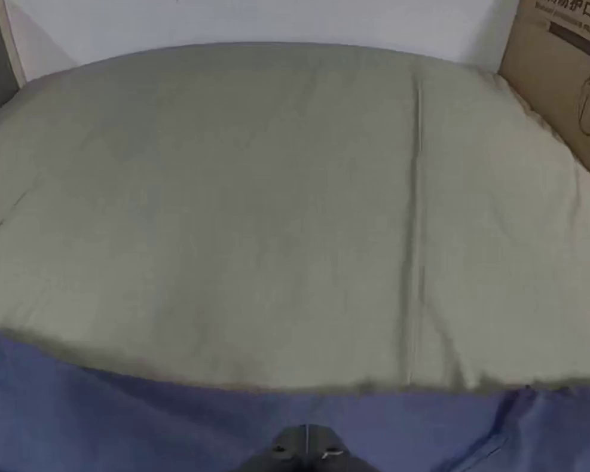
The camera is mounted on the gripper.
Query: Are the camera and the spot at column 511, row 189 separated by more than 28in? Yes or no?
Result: no
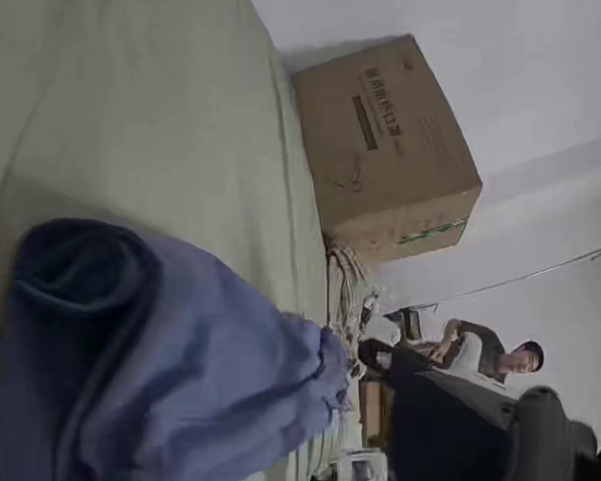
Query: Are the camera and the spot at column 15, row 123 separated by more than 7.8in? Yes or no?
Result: no
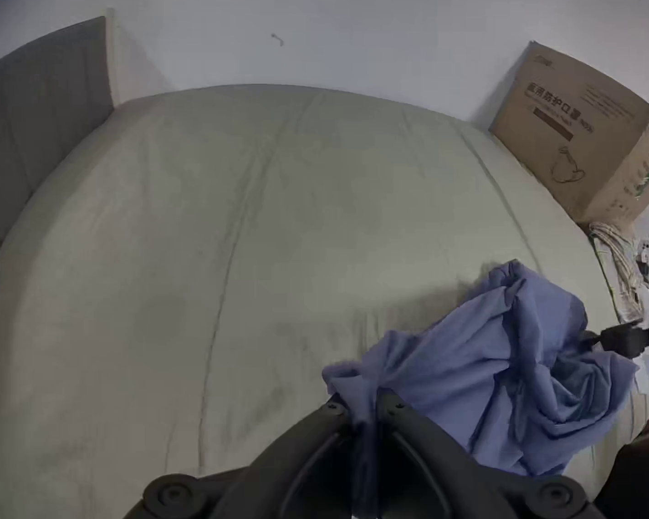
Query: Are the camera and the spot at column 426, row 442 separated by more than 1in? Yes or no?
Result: yes
